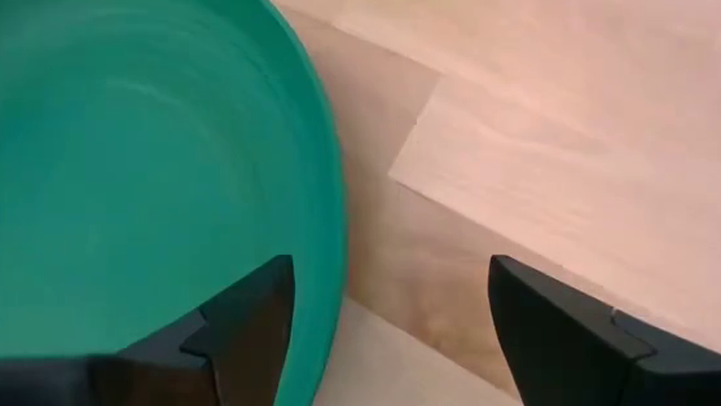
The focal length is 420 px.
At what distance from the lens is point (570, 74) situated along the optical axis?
164mm

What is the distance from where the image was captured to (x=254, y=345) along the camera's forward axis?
69 mm

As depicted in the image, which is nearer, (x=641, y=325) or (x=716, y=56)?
(x=641, y=325)

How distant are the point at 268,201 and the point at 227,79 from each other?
0.174 ft

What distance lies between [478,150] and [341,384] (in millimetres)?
106

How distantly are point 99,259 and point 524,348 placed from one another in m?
0.173

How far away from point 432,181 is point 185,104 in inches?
4.31

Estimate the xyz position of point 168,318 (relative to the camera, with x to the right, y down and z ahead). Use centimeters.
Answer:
(-7.8, 4.7, 16.8)

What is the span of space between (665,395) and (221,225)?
0.152 meters

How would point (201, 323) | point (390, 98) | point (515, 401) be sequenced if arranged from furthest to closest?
point (390, 98) → point (515, 401) → point (201, 323)

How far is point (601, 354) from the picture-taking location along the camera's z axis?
6.5 cm

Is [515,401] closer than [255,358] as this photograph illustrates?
No

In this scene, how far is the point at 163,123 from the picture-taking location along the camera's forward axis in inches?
7.14

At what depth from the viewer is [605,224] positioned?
0.503ft

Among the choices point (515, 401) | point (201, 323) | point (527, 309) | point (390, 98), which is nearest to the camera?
point (201, 323)

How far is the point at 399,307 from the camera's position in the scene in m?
0.163

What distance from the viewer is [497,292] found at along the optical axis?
0.328 ft

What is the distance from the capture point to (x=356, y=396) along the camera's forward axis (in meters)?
0.160

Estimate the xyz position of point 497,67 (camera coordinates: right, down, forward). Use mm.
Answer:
(55, -54, 170)

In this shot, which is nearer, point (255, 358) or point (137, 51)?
point (255, 358)

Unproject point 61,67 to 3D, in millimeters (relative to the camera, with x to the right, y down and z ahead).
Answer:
(-138, -63, 192)

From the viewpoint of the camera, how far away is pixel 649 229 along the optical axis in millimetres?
150

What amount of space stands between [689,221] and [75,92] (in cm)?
25.7
